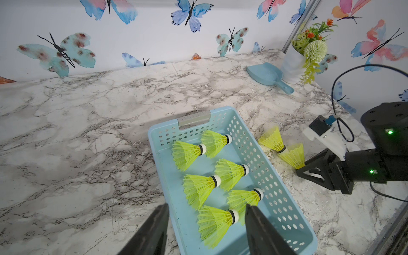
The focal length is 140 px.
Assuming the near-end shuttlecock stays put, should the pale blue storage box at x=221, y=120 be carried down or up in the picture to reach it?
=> down
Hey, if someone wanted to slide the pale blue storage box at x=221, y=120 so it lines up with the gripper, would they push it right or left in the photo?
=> left
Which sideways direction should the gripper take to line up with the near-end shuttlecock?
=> left
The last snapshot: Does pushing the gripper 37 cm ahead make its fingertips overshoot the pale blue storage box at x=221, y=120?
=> Yes.
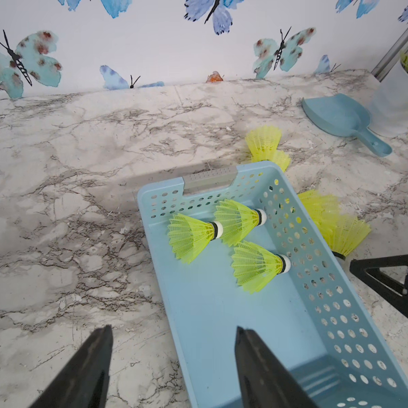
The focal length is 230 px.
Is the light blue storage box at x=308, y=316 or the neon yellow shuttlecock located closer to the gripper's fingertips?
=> neon yellow shuttlecock
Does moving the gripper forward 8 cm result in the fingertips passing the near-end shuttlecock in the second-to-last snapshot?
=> No.
